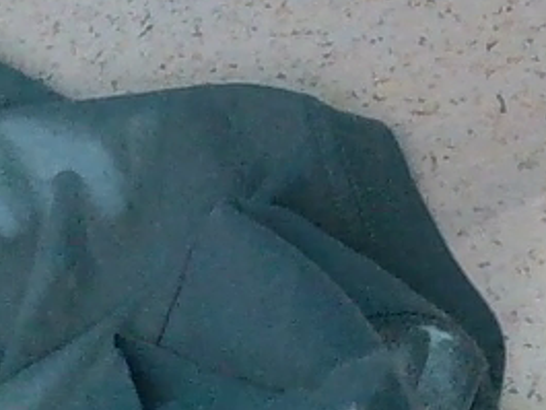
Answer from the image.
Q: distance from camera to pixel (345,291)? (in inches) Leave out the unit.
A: 9.9
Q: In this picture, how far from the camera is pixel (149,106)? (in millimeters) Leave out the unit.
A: 306
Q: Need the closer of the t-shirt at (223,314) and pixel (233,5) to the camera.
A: t-shirt at (223,314)
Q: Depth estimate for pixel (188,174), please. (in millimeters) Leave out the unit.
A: 296
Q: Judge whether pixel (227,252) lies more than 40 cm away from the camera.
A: no
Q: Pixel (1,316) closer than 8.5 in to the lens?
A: no
